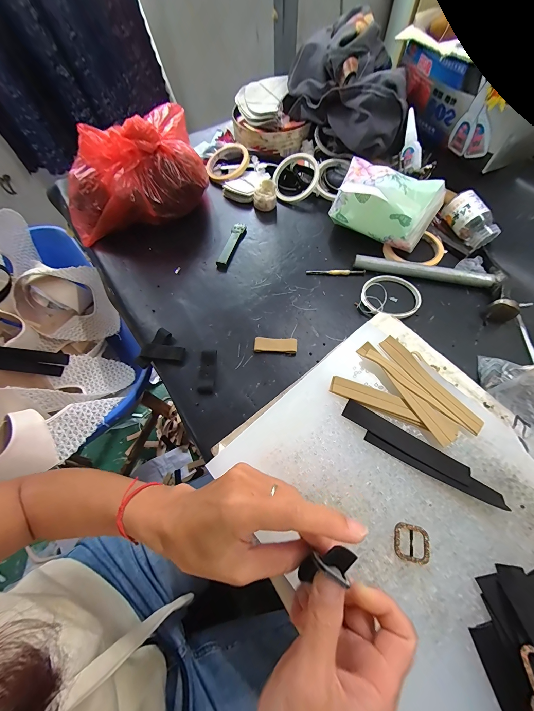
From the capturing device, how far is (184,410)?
34.3 centimetres

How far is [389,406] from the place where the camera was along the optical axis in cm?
28.6

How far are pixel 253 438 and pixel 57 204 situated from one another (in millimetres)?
715

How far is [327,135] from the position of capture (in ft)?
1.729

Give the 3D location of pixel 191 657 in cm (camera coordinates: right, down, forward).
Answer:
(-9.5, 38.3, 33.6)

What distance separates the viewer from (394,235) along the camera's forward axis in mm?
418

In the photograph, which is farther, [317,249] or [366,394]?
[317,249]

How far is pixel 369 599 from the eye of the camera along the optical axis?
0.563 feet

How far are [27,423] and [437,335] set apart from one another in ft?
1.974

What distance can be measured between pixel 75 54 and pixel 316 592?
1.382 meters

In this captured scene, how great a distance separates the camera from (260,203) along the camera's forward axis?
0.499 meters

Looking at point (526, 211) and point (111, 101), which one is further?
point (111, 101)

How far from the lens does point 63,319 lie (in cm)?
60.5

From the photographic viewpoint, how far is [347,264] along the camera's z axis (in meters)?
0.453

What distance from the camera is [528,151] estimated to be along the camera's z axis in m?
0.416

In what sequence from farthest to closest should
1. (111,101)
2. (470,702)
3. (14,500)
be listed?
(111,101)
(14,500)
(470,702)

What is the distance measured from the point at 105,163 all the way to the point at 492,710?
0.712 meters

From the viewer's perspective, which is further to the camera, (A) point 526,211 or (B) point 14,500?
(A) point 526,211

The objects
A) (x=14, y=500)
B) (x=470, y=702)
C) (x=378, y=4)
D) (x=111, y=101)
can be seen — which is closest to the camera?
(x=470, y=702)

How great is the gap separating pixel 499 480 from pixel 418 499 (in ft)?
0.268

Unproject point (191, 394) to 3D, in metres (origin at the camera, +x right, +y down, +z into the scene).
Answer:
(-0.098, 0.051, 0.347)

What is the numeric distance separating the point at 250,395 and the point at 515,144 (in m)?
0.537

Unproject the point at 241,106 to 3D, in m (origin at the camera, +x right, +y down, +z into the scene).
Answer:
(-0.054, -0.523, 0.557)
